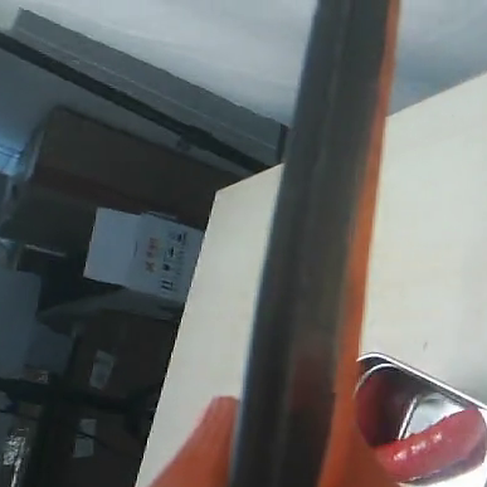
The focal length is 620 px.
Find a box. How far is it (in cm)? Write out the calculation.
Pixel: (145, 252)
Opposite edges: (131, 290), (152, 216)
Size in pixels = sqrt((152 - 131)^2 + (290 - 216)^2) = 77 px
Actual size: about 20.8 cm
Distance = focal length * actual size / size in pixels = 620 * 20.8 / 77 = 167.5 cm
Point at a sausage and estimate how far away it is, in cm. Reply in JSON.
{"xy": [449, 441], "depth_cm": 40.2}
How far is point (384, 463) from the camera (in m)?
0.442
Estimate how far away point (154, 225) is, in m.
1.661
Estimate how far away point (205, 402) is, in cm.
77.3
